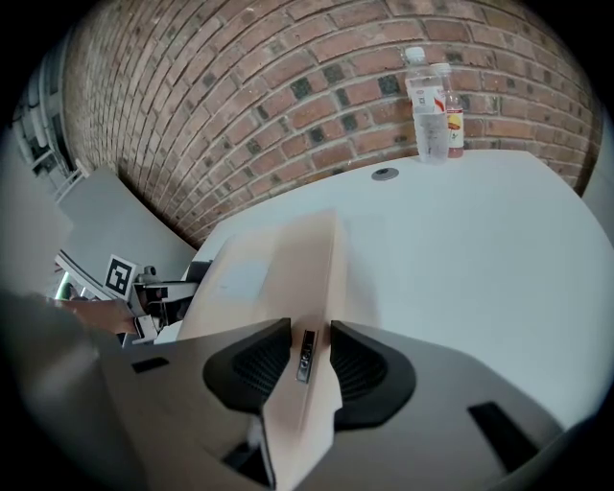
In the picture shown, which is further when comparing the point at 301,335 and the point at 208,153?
the point at 208,153

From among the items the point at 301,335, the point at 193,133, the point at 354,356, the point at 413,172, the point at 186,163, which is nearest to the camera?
the point at 354,356

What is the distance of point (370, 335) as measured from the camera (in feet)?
0.27

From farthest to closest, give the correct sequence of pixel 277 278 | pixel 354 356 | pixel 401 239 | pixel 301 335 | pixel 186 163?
pixel 186 163 > pixel 401 239 > pixel 277 278 > pixel 301 335 > pixel 354 356

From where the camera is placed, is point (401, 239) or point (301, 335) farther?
point (401, 239)

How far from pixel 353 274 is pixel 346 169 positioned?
31.8 cm

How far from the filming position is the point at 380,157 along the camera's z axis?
31.5 centimetres

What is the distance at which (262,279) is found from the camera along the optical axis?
0.15 m

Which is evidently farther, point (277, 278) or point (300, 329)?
point (277, 278)

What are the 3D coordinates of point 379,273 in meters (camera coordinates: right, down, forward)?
(0.085, 0.030, 0.164)

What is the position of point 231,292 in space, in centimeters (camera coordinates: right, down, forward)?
(-9.0, 5.0, 15.3)

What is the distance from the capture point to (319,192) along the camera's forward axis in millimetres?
350

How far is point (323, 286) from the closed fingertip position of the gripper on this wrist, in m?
0.03

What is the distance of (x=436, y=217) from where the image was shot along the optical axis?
16.4cm

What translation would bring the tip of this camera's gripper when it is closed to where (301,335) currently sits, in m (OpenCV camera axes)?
(0.001, 0.017, 0.001)

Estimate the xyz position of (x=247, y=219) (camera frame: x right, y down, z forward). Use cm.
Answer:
(-21.4, -10.6, 47.5)

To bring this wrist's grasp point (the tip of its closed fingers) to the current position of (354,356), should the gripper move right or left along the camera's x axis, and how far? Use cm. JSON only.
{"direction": "right", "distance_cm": 3.5}

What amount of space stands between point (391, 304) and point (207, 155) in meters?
0.62

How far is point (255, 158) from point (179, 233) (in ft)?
3.07

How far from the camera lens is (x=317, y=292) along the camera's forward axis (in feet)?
0.40

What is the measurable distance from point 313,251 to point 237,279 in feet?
0.32

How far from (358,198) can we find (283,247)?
0.634ft

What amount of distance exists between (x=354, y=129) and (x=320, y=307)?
0.38 m

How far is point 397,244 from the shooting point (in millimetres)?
174

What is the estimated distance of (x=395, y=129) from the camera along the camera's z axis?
0.825 ft

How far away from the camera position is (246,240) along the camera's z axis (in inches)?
7.88

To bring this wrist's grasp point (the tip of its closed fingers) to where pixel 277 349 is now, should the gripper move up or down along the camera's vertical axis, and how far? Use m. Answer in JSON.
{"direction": "down", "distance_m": 0.018}
